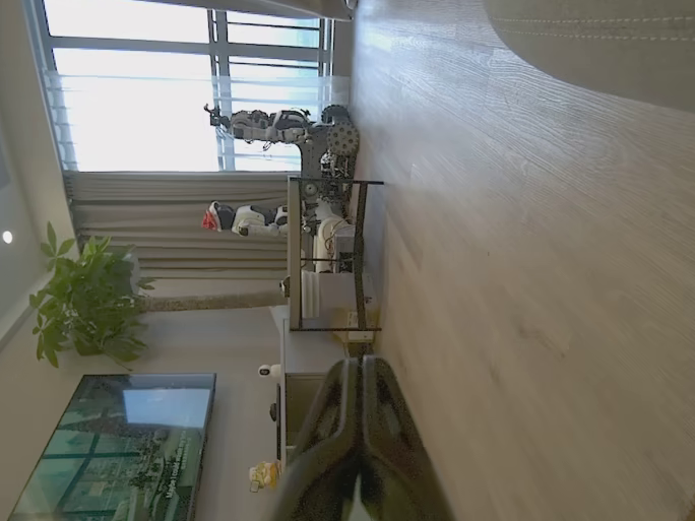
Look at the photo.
**What depth would a depth sensor at the camera report for the wall-mounted television at pixel [115, 475] (feet)? No need to be exact. Spell it out.**
Seven feet

**Find the distance between the potted plant at pixel [89, 303] and the camera. Measure in feet. No need to be exact. Spell it out.**
Ten feet

**What depth does the camera see the spot at pixel [685, 302] at (feet)? No need to be exact. Spell it out.**
Two feet

**What is the distance between the camera and the spot at pixel [672, 487] (feet)? No need to be exact. Spell it out.**
Two feet

**Could you estimate how much farther the spot at pixel [164, 113] is from the camera than the spot at pixel [594, 383] (feet)? No need to be exact. Spell it out.**
Ten feet

**What's the range from the camera to the spot at pixel [81, 153] (feet)? No need to be exact. Spell it out.**
Thirteen feet

**Quick one: depth of the spot at pixel [40, 466] (feet)? No need to be exact. Spell it out.**
Seven feet

